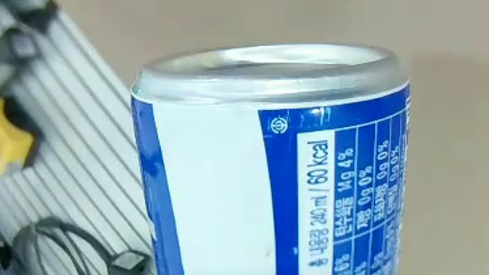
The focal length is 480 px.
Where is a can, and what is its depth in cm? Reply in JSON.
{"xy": [272, 147], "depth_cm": 7.4}
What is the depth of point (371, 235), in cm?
8.4
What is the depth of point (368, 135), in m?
0.077
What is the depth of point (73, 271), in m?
0.674
